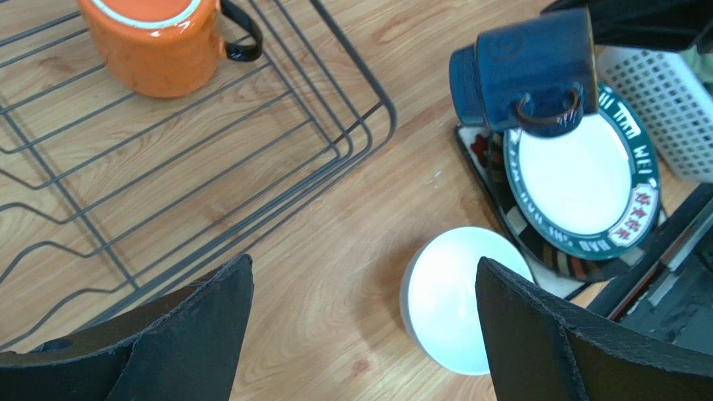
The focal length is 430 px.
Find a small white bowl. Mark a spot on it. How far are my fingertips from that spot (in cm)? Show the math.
Where the fingertips would meet: pixel (364, 271), depth ≈ 14.9 cm
Small white bowl: pixel (438, 302), depth ≈ 40.0 cm
Forward = object depth - fingertip depth = 40.0 - 14.9 = 25.1 cm
Right of the fingertips ≈ 6.7 cm
Down from the fingertips ≈ 6.1 cm
Straight-line distance = √(forward² + right² + down²) = √(25.1² + 6.7² + 6.1²) = 26.7 cm
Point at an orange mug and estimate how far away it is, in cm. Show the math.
Pixel: (147, 12)
Edges: (90, 36), (261, 36)
Apparent size = 261 - 90 = 171 px
Real size ≈ 11.3 cm
Distance = focal length × real size / apparent size = 430 × 11.3 / 171 = 28.4 cm
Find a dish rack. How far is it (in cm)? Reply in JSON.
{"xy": [112, 186], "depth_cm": 33.8}
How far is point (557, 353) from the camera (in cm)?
8.6
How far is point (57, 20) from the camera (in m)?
0.346
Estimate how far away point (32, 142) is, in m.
0.316
